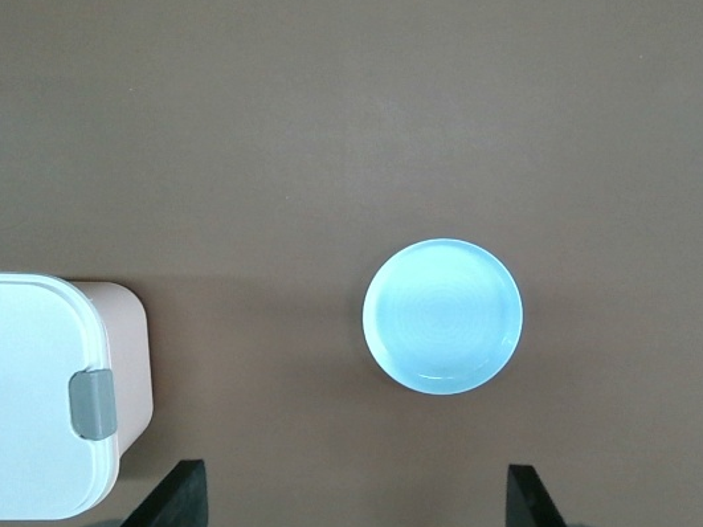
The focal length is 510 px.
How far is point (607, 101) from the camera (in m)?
0.572
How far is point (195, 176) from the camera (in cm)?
59.1
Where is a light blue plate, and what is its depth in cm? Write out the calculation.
Location: (442, 317)
Edge pixels: (363, 316), (522, 316)
Size in pixels = 522 - 363 = 159 px
True size ≈ 18.4 cm
Distance from the camera = focal length · true size / size in pixels = 510 · 18.4 / 159 = 59.0 cm
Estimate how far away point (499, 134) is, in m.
0.579
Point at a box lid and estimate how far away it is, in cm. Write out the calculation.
Location: (43, 445)
Edge pixels: (43, 277), (43, 518)
Size in pixels = 518 - 277 = 241 px
True size ≈ 23.5 cm
Distance from the camera = focal length · true size / size in pixels = 510 · 23.5 / 241 = 49.7 cm
